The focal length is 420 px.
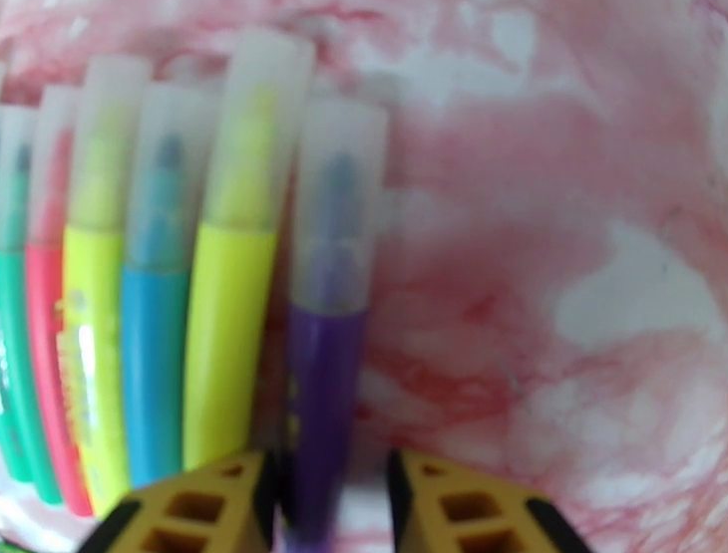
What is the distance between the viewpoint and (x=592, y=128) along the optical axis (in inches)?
2.87

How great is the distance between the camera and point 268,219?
75 mm

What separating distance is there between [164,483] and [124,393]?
0.082 ft

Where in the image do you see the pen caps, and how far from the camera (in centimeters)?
(248,130), 7.0 centimeters

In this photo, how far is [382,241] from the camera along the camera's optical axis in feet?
0.267

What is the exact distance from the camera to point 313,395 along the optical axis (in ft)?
0.250

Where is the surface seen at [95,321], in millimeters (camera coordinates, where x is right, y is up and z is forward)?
(-58, -10, 76)

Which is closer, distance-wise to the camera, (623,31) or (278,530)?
(623,31)

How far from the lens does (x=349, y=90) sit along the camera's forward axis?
74mm

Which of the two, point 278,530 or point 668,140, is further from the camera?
point 278,530

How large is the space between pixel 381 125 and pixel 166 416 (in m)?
0.077

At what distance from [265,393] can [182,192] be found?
0.048m

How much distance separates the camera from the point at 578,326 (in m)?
0.084

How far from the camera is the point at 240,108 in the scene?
0.070 metres

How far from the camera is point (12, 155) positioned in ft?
0.235

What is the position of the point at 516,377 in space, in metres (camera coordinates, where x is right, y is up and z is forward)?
(0.035, -0.023, 0.087)

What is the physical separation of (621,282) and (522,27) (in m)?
0.059

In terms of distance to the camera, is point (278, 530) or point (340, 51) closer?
point (340, 51)

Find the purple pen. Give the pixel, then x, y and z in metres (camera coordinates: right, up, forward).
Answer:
[324, 398], at (-0.007, -0.023, 0.076)
